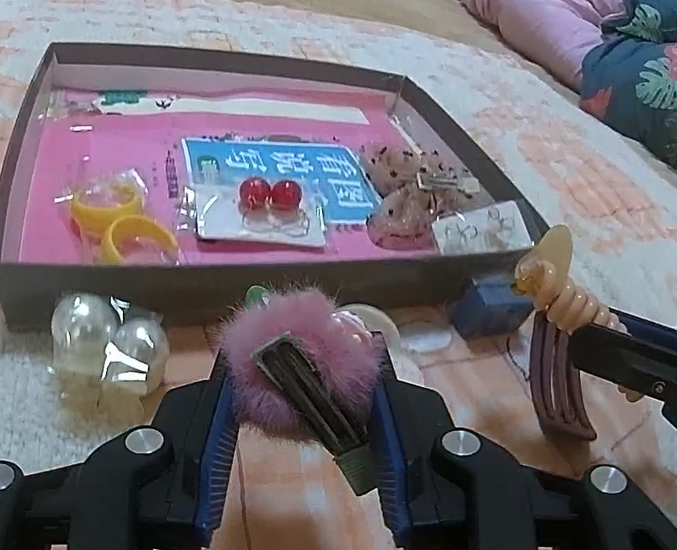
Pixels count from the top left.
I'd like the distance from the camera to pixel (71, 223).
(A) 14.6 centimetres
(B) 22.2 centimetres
B
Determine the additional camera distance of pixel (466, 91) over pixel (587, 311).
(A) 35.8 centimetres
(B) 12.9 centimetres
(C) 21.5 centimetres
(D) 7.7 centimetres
A
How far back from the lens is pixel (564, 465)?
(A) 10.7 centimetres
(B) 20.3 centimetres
B
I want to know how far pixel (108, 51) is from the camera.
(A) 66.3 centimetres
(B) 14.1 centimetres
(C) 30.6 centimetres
C
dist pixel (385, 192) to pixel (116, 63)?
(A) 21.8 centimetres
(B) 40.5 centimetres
A
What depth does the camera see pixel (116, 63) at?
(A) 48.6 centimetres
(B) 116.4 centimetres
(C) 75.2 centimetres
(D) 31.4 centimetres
D
